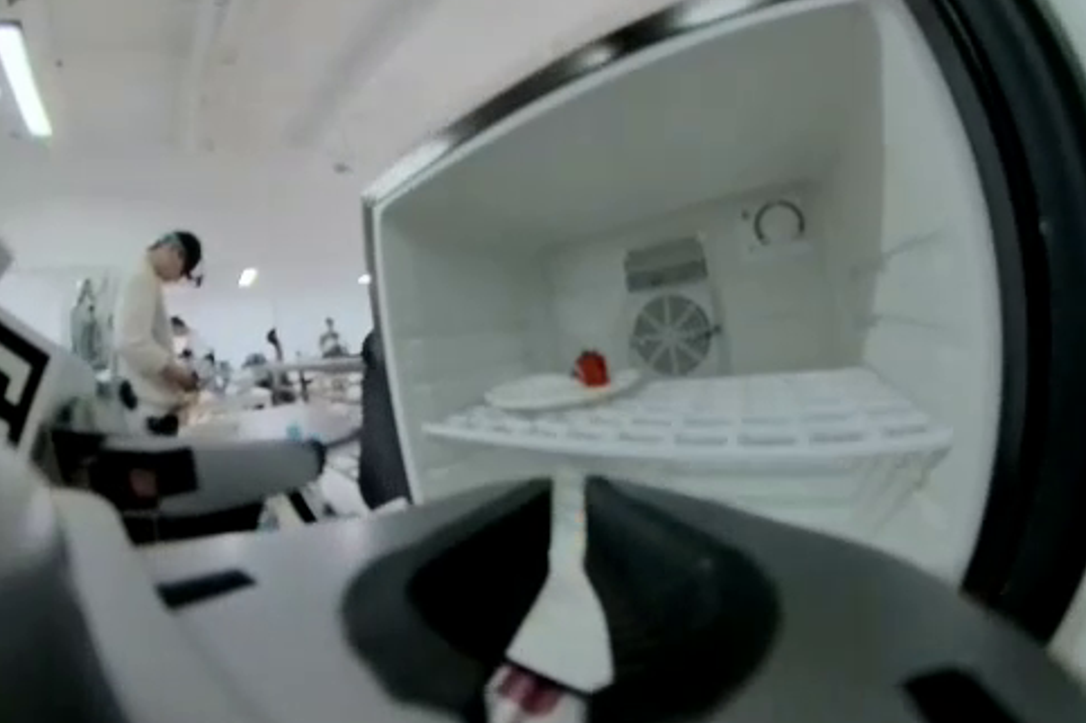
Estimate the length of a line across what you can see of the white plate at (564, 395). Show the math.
Real span: about 13.5 cm
Edge pixels: (487, 395), (629, 388)
Span in pixels = sqrt((629 - 487)^2 + (395 - 388)^2) = 142 px
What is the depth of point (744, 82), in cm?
14.7
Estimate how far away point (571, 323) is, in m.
0.411
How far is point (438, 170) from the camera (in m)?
0.217
